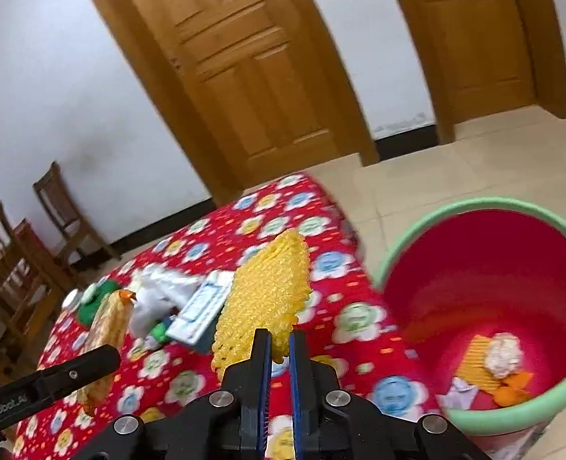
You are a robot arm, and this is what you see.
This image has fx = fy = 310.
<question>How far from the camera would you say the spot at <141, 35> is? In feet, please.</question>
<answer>4.4 ft</answer>
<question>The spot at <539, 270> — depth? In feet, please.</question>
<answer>0.9 ft</answer>
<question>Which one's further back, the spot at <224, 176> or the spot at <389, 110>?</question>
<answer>the spot at <224, 176></answer>
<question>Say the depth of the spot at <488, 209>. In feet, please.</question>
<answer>0.9 ft</answer>
